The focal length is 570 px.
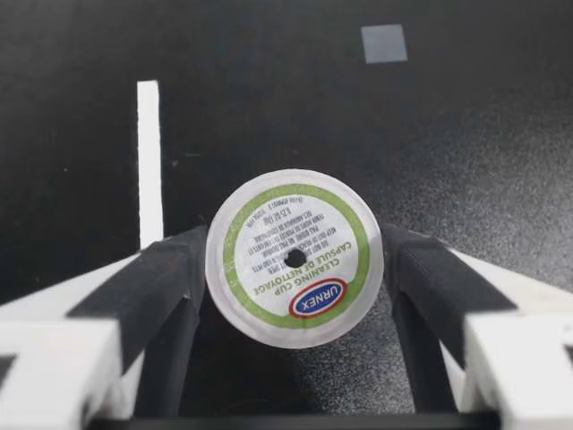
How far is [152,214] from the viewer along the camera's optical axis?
22.9 cm

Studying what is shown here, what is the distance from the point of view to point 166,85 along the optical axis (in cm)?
24.5

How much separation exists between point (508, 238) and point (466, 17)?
10.4cm

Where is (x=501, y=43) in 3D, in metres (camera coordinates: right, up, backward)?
(0.089, 0.076, -0.256)

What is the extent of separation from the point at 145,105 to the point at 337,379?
137 mm

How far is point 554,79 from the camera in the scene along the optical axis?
0.252 metres

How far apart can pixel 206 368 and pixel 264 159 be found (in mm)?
86

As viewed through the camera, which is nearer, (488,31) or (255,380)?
(255,380)

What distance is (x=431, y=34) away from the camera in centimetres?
25.6

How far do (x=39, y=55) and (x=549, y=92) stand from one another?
222 mm

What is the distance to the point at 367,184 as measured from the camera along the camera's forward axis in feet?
0.771

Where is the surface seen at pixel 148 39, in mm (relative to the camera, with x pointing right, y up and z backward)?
(-68, 76, -250)

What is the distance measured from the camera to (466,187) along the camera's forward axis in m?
0.236

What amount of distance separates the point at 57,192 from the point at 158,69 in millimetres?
67

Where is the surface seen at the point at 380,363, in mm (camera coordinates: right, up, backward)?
(29, -57, -216)

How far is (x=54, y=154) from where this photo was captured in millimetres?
234

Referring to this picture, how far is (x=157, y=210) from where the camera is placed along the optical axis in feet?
0.751

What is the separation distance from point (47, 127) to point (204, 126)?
0.213 ft

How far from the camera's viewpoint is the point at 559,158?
0.242 meters
